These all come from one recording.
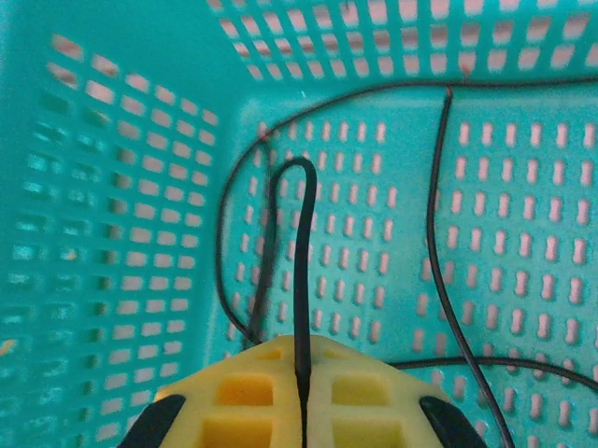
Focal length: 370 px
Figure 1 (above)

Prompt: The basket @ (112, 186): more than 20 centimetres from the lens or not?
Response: no

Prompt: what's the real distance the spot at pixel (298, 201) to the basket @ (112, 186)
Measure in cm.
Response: roughly 8.2 centimetres

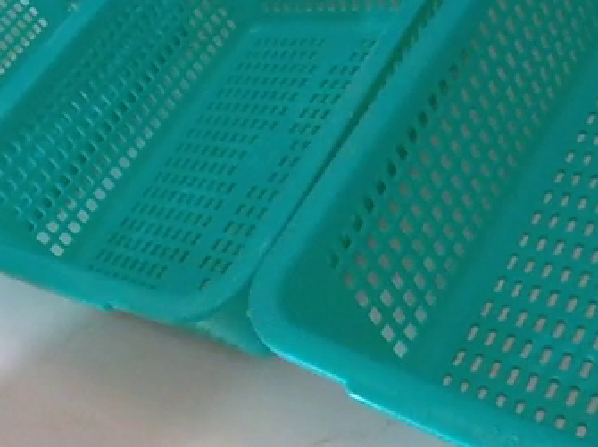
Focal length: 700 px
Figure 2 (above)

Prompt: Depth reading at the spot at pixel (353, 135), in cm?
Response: roughly 31.6 centimetres

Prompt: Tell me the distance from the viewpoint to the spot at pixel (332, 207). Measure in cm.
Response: roughly 29.7 centimetres

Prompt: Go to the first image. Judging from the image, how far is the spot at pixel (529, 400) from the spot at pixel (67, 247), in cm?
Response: roughly 18.2 centimetres

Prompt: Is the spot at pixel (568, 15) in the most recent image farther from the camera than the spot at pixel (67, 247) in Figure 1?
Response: yes

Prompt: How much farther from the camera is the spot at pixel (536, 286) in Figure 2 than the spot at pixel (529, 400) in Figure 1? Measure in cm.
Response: 21.9 centimetres

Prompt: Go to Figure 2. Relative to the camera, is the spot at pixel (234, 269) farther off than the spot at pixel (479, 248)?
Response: no

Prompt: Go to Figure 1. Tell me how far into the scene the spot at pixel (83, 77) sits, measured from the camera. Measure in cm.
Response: roughly 13.3 centimetres

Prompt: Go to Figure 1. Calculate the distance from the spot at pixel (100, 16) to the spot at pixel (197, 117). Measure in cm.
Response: roughly 5.7 centimetres

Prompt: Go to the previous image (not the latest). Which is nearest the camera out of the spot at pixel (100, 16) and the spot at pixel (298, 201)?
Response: the spot at pixel (100, 16)

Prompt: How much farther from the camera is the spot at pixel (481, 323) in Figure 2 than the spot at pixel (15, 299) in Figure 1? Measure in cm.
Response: 22.9 centimetres

